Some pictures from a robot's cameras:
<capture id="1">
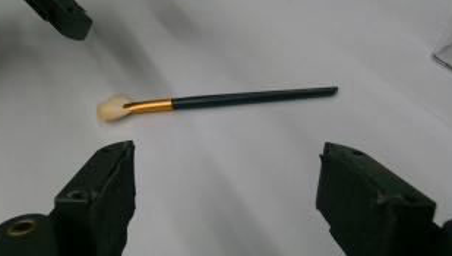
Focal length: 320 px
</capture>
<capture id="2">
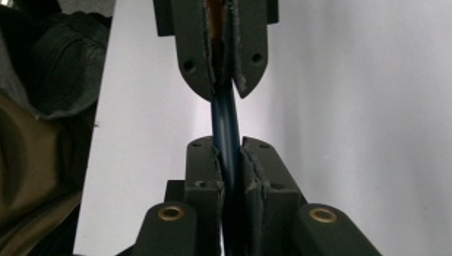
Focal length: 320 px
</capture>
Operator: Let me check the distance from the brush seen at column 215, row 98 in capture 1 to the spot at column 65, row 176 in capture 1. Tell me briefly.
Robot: Just about 110 mm.
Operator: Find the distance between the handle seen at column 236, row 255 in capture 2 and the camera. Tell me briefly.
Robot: 86 mm or so.
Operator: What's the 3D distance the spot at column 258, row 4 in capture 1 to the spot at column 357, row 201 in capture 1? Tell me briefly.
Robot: ~229 mm
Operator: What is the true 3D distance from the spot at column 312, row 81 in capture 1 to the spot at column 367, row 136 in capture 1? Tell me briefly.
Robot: Just about 52 mm.
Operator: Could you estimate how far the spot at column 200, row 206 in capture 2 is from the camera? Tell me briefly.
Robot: Somewhere near 71 mm.
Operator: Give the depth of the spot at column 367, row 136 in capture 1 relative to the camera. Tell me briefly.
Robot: The camera is 189 mm from the spot at column 367, row 136 in capture 1.
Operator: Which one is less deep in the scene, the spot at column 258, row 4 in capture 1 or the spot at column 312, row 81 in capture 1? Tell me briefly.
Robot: The spot at column 312, row 81 in capture 1, I think.
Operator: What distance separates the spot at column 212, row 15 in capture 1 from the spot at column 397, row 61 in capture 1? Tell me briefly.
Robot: My estimate is 144 mm.
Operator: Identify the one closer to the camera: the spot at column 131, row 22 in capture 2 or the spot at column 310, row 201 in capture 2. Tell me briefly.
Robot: It's the spot at column 310, row 201 in capture 2.
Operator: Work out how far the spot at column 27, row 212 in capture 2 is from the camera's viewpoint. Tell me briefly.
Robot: 251 mm from the camera.
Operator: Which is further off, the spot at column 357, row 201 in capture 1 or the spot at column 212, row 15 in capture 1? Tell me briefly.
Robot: My answer is the spot at column 212, row 15 in capture 1.
